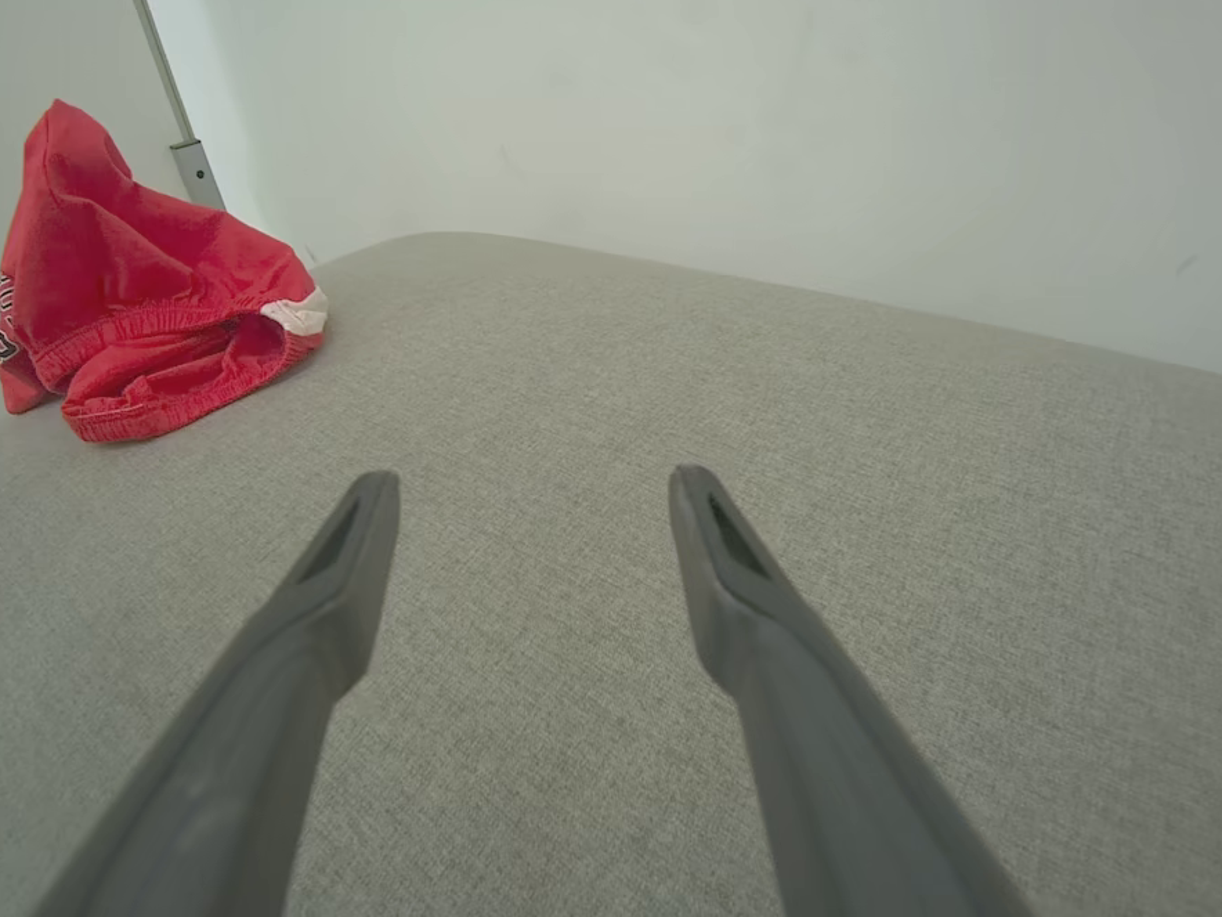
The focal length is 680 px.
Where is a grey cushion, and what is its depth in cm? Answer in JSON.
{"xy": [1106, 541], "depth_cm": 22.0}
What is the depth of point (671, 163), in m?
0.62
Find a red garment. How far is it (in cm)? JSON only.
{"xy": [161, 310], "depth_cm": 38.4}
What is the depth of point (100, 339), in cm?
37.6
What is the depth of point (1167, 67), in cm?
38.4
